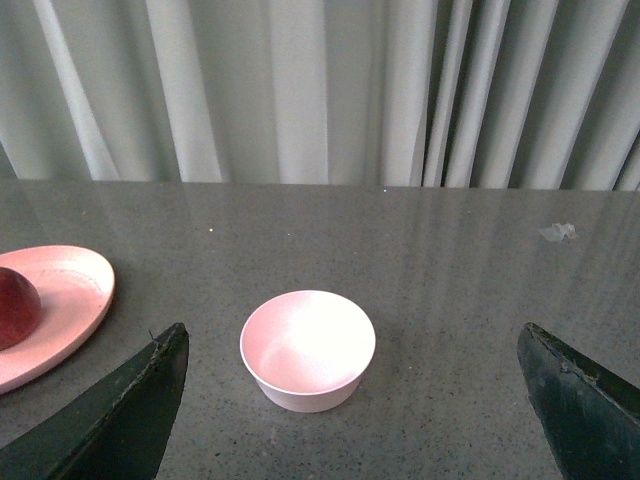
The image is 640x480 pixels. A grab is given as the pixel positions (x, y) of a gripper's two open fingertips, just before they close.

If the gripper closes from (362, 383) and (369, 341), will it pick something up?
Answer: No

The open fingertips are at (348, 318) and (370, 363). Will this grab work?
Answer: No

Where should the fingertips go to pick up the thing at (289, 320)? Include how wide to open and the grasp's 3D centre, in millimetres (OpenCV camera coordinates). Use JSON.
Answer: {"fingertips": [[321, 339], [374, 319]], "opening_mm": 61, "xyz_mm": [28, 85, 400]}

